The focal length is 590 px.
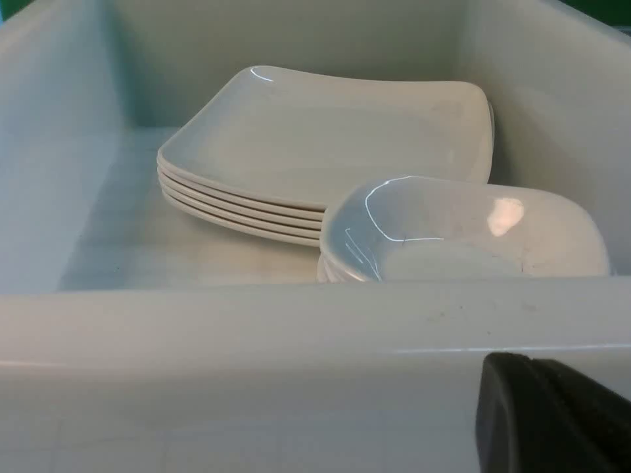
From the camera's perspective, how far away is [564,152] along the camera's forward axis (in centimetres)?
40.6

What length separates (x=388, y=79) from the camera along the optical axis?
23.38 inches

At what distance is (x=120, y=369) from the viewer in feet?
0.433

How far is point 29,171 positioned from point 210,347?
0.266 meters

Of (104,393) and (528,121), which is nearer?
(104,393)

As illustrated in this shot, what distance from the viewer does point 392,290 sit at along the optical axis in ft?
0.494

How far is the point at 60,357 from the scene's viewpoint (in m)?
0.133

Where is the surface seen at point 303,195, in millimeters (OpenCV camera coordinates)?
(-8, -28, 402)

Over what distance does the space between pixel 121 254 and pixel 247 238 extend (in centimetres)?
8.7

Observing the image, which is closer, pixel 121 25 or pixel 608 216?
pixel 608 216

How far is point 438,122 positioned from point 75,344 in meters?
0.417

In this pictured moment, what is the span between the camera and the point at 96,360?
0.133 m

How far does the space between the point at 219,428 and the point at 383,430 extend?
3.9 centimetres

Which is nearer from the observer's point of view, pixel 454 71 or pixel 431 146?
pixel 431 146

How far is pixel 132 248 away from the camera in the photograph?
1.336 ft

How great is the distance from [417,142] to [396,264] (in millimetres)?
226

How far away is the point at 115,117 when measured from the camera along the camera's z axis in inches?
21.02

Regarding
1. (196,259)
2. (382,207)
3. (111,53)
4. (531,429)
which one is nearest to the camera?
(531,429)

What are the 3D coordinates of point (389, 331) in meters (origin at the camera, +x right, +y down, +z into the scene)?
(0.017, 0.022, 0.139)

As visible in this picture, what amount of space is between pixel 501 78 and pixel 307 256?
0.788 ft

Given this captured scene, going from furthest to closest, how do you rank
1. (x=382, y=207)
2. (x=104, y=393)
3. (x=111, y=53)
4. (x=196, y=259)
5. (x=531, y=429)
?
1. (x=111, y=53)
2. (x=196, y=259)
3. (x=382, y=207)
4. (x=104, y=393)
5. (x=531, y=429)

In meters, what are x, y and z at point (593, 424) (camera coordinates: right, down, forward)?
(0.042, 0.028, 0.091)

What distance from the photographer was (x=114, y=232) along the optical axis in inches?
16.70
